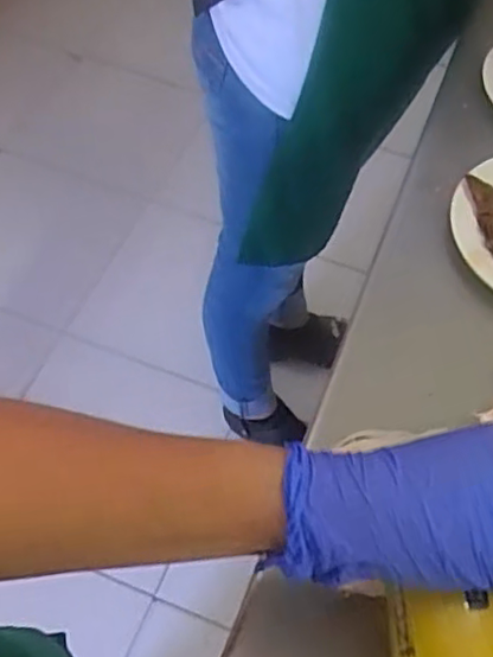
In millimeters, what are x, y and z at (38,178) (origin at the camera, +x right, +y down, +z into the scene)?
(-492, -357, 1760)

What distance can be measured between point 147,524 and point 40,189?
5.126 ft

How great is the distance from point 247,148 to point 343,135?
0.110m

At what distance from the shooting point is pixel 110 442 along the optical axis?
1.070ft

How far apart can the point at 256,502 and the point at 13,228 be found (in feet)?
4.930

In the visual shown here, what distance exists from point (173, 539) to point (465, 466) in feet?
0.401

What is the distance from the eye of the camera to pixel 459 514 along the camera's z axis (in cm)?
28.3

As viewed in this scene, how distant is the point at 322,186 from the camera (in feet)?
2.852

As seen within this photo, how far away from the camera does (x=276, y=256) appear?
914mm

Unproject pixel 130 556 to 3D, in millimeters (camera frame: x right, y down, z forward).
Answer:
(-49, 97, 321)

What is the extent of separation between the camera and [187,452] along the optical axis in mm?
317

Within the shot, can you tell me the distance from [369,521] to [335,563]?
0.022 m

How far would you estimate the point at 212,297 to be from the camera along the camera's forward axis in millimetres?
1120

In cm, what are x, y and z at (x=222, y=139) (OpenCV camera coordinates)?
(-2.8, -21.7, 84.0)

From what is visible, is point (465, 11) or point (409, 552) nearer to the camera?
point (409, 552)

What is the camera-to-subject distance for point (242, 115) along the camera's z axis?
2.644 feet

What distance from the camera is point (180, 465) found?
31.4 centimetres

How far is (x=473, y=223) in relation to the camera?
510 mm

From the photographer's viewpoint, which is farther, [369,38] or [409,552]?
[369,38]

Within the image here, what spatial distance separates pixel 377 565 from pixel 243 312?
2.666 ft
